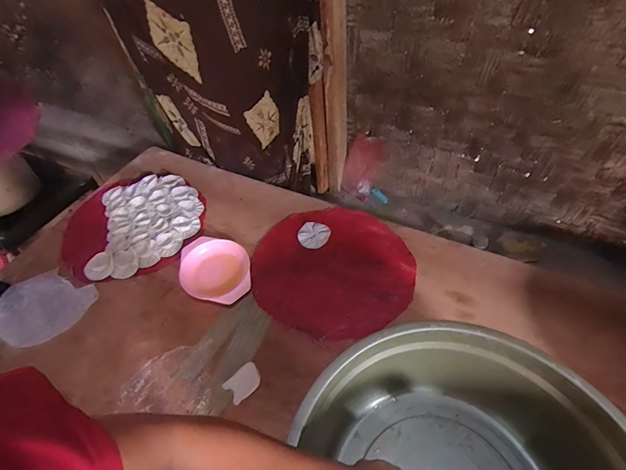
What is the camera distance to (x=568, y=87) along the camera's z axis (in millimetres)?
627

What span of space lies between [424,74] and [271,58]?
12.56 inches

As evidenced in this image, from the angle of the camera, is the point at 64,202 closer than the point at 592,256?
No

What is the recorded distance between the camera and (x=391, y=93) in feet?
2.620

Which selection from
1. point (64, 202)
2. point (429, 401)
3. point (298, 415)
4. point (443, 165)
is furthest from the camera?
point (64, 202)

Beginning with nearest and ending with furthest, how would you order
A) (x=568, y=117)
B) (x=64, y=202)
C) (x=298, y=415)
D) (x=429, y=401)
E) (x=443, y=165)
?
1. (x=298, y=415)
2. (x=429, y=401)
3. (x=568, y=117)
4. (x=443, y=165)
5. (x=64, y=202)

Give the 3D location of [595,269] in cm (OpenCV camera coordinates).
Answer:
(71.0, 8.6, 87.1)

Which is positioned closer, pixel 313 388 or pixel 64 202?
pixel 313 388

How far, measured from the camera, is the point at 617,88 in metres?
0.592

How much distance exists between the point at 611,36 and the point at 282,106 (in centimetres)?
58.3

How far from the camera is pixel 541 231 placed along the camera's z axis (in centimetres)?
89.9

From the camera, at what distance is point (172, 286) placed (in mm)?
739

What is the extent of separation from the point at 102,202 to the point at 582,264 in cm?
124.8

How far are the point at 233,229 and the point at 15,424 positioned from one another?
2.218 ft

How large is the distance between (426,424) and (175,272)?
0.573 m

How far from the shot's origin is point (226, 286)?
2.396ft

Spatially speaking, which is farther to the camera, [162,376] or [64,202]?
[64,202]

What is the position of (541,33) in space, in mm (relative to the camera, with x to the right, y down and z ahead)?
(384, -337, 581)

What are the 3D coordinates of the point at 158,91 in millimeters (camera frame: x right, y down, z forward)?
(-407, -376, 908)

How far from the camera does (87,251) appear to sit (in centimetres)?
80.5

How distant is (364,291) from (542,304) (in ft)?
1.165

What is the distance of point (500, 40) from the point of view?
617 millimetres

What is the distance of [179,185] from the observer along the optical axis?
93.7 cm
